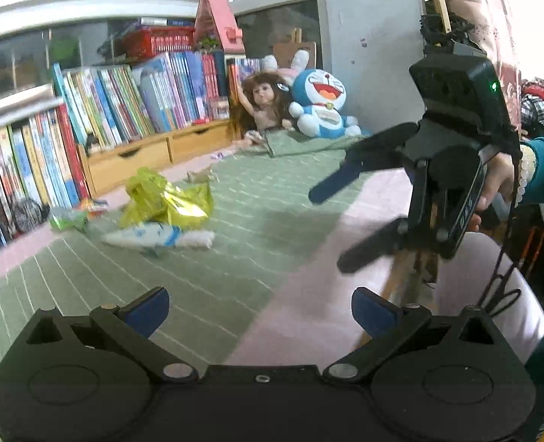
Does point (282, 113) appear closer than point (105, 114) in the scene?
No

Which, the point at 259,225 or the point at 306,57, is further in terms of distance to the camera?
the point at 306,57

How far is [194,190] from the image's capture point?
45.4cm

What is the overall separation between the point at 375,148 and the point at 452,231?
13.7cm

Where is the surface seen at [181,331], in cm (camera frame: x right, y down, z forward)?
(-7.4, 9.1, 21.4)

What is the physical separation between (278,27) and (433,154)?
0.95 meters

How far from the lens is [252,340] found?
0.21 metres

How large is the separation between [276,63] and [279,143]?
1.261 ft

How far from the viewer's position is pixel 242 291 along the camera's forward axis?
257mm

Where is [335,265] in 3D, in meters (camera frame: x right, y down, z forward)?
(0.065, 0.046, 0.285)

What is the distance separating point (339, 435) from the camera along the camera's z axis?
0.04 metres

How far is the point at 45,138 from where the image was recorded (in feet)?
1.48

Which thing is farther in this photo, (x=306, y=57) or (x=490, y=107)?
(x=306, y=57)

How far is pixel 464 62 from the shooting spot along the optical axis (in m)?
0.15

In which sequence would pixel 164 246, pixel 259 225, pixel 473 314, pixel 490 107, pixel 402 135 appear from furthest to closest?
pixel 259 225 > pixel 164 246 > pixel 402 135 > pixel 490 107 > pixel 473 314

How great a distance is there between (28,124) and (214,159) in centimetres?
48.3

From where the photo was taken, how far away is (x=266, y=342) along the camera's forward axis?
204 millimetres

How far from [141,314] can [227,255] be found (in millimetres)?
215

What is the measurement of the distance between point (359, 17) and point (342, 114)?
1.096 feet

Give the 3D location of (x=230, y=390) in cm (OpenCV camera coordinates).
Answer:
(-0.9, 3.6, 5.3)

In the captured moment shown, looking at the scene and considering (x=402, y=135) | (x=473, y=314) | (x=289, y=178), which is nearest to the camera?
(x=473, y=314)

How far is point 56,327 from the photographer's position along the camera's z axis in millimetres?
64

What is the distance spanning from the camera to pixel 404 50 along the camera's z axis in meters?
0.66
